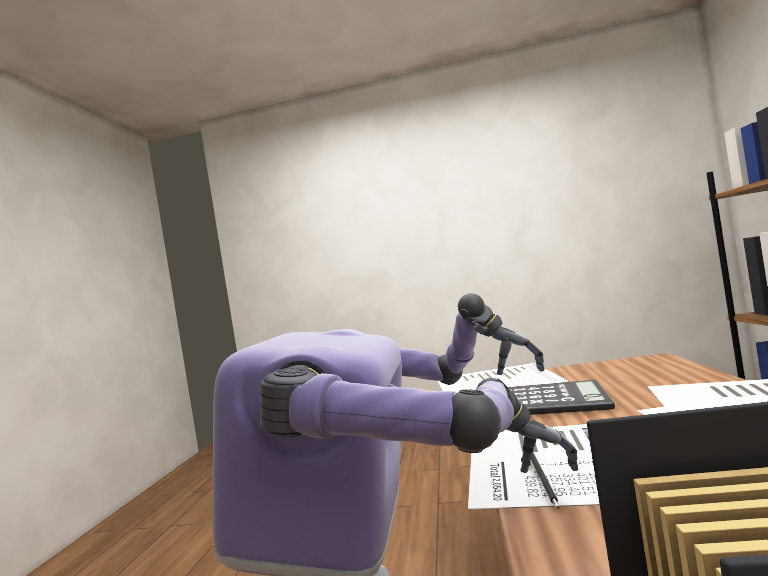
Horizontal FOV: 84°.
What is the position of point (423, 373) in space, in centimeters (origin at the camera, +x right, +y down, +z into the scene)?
(11.9, 25.7, 128.9)

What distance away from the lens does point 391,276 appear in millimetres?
3654

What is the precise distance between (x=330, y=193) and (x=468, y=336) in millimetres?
2785

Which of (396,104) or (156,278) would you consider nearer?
(396,104)

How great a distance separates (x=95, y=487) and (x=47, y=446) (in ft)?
1.60

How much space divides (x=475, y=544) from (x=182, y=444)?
289.7 cm

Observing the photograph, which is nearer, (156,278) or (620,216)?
(620,216)

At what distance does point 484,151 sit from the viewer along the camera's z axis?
351.5 cm

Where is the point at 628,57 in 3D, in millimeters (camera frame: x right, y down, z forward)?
(1905, -1796, 3341)

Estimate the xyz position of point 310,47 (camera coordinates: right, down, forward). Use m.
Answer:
(-0.513, -1.679, 2.994)

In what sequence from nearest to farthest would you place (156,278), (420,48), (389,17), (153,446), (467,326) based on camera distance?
(467,326)
(389,17)
(420,48)
(153,446)
(156,278)

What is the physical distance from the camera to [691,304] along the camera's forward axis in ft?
10.92

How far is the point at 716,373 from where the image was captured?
5.331ft

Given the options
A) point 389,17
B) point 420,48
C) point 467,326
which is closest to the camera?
point 467,326

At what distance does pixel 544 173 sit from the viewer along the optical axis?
3454 mm

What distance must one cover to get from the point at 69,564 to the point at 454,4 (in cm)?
408.7

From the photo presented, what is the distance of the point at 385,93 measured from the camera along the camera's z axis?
3615 millimetres

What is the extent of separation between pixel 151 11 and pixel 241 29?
502mm

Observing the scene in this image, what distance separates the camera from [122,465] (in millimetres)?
3161

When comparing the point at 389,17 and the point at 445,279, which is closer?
the point at 389,17

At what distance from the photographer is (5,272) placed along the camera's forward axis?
254.1cm

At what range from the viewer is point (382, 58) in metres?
3.29

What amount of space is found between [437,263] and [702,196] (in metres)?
2.08
